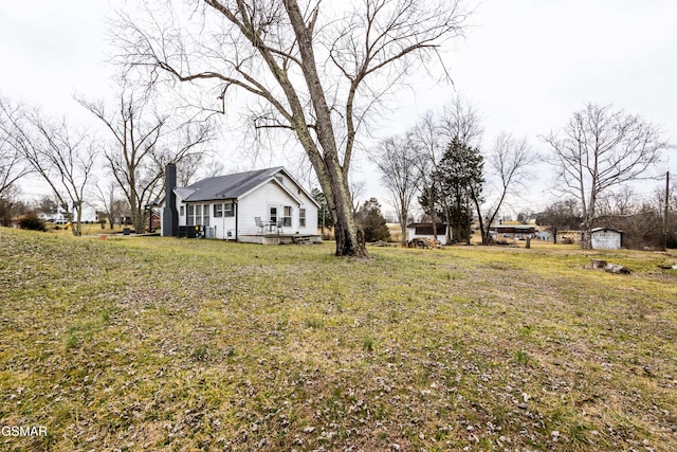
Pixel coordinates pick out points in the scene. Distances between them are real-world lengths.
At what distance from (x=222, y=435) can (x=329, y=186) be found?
866 cm

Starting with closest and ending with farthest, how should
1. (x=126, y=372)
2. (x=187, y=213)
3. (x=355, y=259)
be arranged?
(x=126, y=372) < (x=355, y=259) < (x=187, y=213)

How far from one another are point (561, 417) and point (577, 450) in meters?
0.36

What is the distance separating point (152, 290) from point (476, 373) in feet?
18.9

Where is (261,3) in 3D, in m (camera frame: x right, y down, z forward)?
(-2.29, -6.63, 8.66)

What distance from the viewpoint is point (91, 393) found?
2.79 metres

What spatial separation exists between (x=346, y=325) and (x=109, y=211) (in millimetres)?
56458

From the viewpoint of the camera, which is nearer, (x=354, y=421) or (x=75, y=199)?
(x=354, y=421)

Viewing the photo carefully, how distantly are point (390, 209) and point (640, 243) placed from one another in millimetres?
25170

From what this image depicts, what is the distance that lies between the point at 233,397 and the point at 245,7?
419 inches

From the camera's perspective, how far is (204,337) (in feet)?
13.0

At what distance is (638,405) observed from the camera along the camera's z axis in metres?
2.80

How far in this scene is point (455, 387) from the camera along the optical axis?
3.00 m

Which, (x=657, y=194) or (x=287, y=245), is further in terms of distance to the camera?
(x=657, y=194)

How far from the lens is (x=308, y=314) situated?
16.1 ft

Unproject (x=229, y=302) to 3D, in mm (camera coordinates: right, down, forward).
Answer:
(-2008, 1397, 5320)

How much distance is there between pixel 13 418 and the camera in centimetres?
247

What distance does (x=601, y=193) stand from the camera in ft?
79.4

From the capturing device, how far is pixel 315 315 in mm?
4844

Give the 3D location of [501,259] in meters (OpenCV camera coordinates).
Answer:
(7.76, 1.61, 13.78)

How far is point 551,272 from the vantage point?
10.2m

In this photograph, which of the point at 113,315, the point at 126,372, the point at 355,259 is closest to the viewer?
the point at 126,372

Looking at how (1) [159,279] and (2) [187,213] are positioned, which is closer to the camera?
(1) [159,279]
